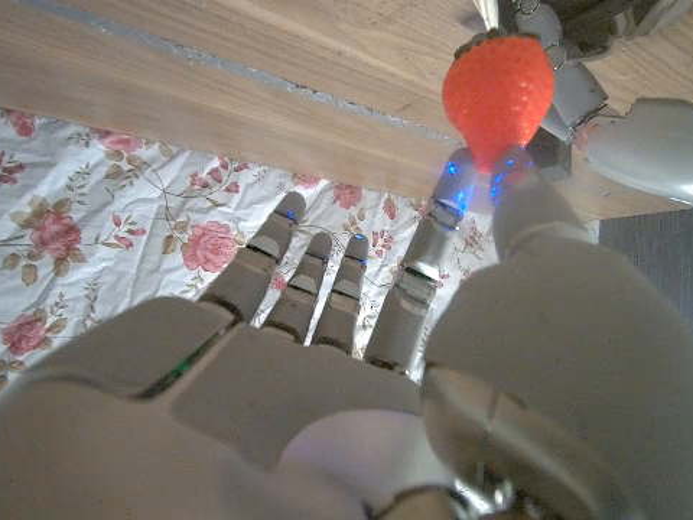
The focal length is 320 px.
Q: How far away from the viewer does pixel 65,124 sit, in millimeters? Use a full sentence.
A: Measured from the camera, pixel 65,124 is 464 millimeters away.
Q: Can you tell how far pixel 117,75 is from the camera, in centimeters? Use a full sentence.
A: In camera coordinates, pixel 117,75 has a depth of 33.8 centimeters.
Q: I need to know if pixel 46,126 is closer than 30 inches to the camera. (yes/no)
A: yes
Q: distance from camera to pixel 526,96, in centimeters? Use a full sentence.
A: Measured from the camera, pixel 526,96 is 11.2 centimeters away.
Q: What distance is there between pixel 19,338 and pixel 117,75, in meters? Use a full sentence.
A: The real-world distance between pixel 19,338 and pixel 117,75 is approximately 0.348 meters.
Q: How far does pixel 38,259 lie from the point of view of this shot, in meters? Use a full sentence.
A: In this image, the depth of pixel 38,259 is roughly 0.453 meters.
